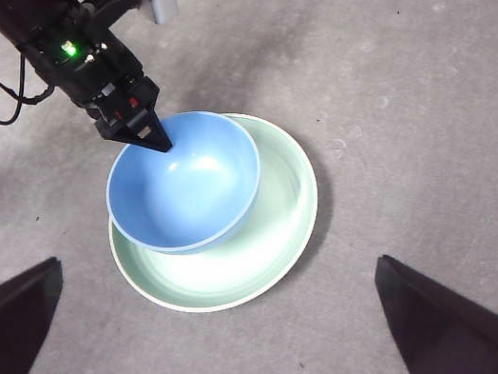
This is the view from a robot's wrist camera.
Euclidean distance, fingertips → the blue bowl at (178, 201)?

12 in

How far forward, along the gripper's axis, is the green plate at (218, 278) from the tips of the jaws?

8 in

Tell me whether the green plate is above or below the gripper axis in the wrist view, and how far.

6 in down

